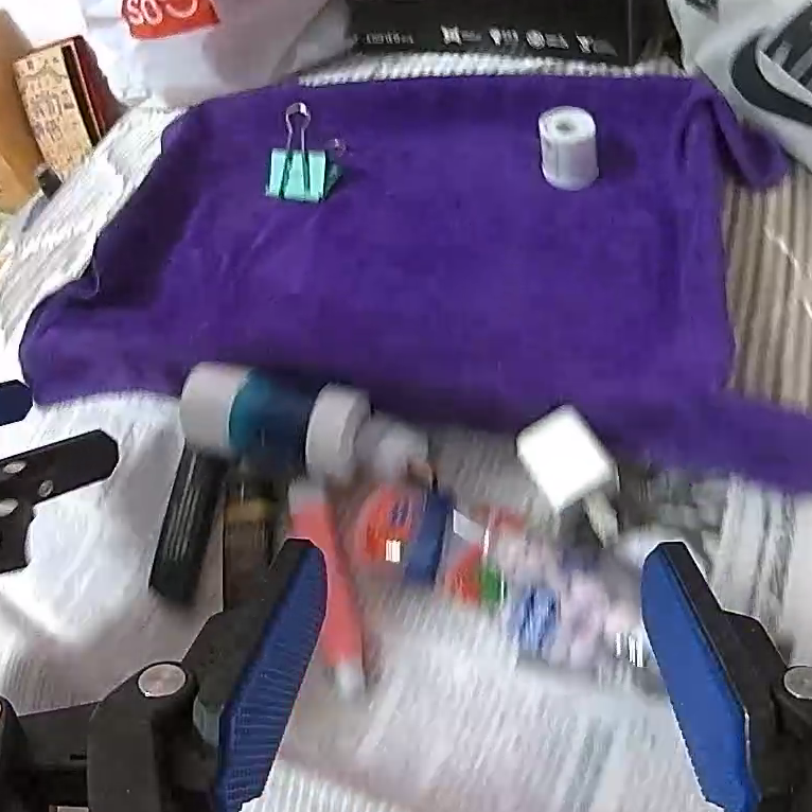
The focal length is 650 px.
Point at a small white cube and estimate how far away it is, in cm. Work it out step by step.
Position in the image: (567, 462)
Opposite edges: (539, 419), (589, 493)
Apparent size = sqrt((589 - 539)^2 + (493 - 419)^2) = 89 px
Real size ≈ 3.2 cm
Depth = focal length * real size / apparent size = 650 * 3.2 / 89 = 23.4 cm
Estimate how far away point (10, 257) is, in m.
0.41
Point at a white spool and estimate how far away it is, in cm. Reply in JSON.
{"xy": [567, 127], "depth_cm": 31.4}
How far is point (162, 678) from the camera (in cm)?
7.3
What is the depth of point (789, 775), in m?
0.06
